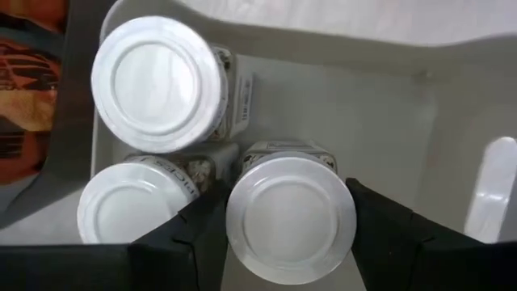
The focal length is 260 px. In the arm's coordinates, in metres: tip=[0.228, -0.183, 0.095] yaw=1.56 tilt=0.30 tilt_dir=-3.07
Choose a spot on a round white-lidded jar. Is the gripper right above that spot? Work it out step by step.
Round white-lidded jar: at (292, 214)
Spot straight below the gripper: (285, 193)
Error right in the picture ≈ 0.001 m
Error up in the picture ≈ -0.002 m
Picture right, in the arm's axes = (cos(yaw), sin(yaw)) = (cos(1.56), sin(1.56)) = (0.011, 1.000)
Picture up, in the arm's axes = (-sin(yaw), cos(yaw)) = (-1.000, 0.011)
Move = error right × picture right + error up × picture up = 0.001 × (0.011, 1.000) + (-0.002) × (-1.000, 0.011) = (0.002, 0.001) m
Goal = tip + move = (0.228, -0.183) + (0.002, 0.001) = (0.230, -0.182) m
Distance to move = √(0.002² + 0.001²) = 0.002 m
Lined up (within 0.02 m)? 0.002 < 0.02, so yes
